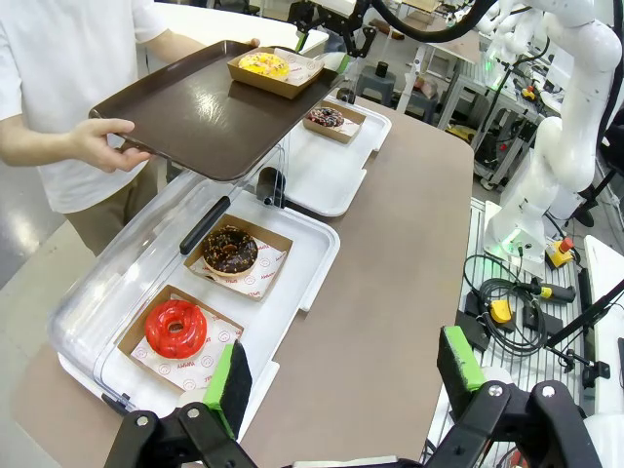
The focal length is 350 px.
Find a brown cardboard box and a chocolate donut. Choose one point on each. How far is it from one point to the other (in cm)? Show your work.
Brown cardboard box: pixel (356, 117), depth ≈ 93.9 cm
Chocolate donut: pixel (230, 251), depth ≈ 57.1 cm
Gap in the image plane ≈ 44.0 cm
Depth gap = 93.9 - 57.1 = 36.8 cm
Straight-line distance = sqrt(gap in the image plane^2 + depth gap^2) = sqrt(44.0^2 + 36.8^2) = 57.4 cm
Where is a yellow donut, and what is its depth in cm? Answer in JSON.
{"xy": [265, 63], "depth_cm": 57.7}
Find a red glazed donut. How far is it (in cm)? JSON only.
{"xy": [176, 327], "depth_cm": 48.5}
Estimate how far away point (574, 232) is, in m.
2.271
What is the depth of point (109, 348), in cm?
45.5
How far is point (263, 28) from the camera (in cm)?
142.7
